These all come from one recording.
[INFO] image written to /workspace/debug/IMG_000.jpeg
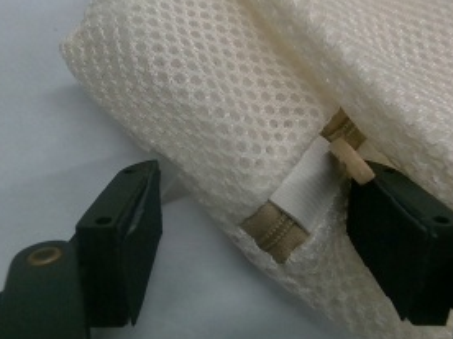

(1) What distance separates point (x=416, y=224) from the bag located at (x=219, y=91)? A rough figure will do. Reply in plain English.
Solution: Between point (x=416, y=224) and the bag located at (x=219, y=91), the distance is 2 inches.
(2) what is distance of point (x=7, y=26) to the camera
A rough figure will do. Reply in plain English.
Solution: Point (x=7, y=26) sits 5 inches from the camera.
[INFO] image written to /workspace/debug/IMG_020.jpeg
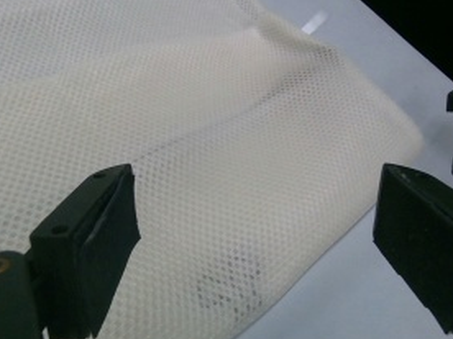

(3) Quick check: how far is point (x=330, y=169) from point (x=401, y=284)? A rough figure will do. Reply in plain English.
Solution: The estimated distance from point (x=401, y=284) to point (x=330, y=169) is 4 inches.
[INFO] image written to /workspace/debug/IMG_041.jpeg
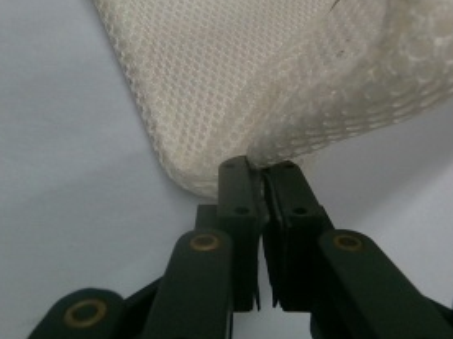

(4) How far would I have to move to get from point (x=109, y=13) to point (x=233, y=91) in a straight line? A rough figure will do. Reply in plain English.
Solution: Point (x=109, y=13) and point (x=233, y=91) are 2 inches apart.
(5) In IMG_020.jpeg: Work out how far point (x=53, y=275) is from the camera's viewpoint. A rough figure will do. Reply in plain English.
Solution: The image puts point (x=53, y=275) at a depth of 3 inches.
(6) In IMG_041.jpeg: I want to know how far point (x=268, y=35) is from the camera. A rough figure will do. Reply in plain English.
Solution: Point (x=268, y=35) is at a depth of 7 inches.
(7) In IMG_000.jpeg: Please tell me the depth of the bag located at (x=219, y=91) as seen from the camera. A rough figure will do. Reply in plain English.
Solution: From where the picture was taken, the bag located at (x=219, y=91) is about 3 inches away.
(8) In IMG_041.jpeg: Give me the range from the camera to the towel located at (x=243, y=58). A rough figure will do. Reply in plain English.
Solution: The estimated depth of the towel located at (x=243, y=58) from the camera is 6 inches.
